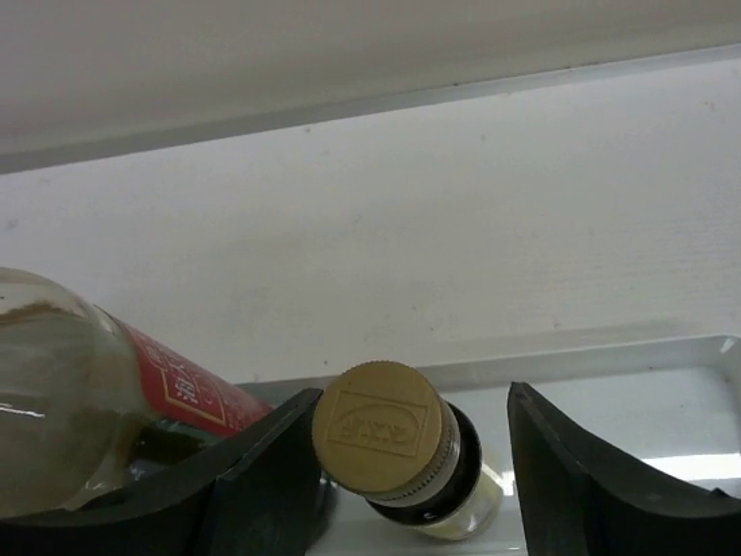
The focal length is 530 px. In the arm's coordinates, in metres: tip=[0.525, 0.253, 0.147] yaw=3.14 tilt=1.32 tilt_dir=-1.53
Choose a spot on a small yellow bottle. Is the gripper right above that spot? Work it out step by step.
Small yellow bottle: pixel (392, 429)
Where the gripper would land: (465, 473)
Gap right in the picture: about 0.005 m (measured in the arm's xy plane; from this camera angle, the point appears left of the landing spot)
Gap up in the picture: about -0.022 m (measured in the arm's xy plane; from this camera angle, the point appears above the landing spot)
Picture right, in the arm's axes = (cos(yaw), sin(yaw)) = (cos(3.14), sin(3.14)) = (-1.000, 0.002)
Picture up, in the arm's axes = (-sin(yaw), cos(yaw)) = (-0.002, -1.000)
Move = gap right * picture right + gap up * picture up = 0.005 * (-1.000, 0.002) + (-0.022) * (-0.002, -1.000) = (-0.005, 0.022) m
New position = tip + move = (0.525, 0.253) + (-0.005, 0.022) = (0.520, 0.275) m
Distance to move = sqrt((-0.005)^2 + 0.022^2) = 0.023 m
Lined up (within 0.02 m)? 0.023 >= 0.02, so no
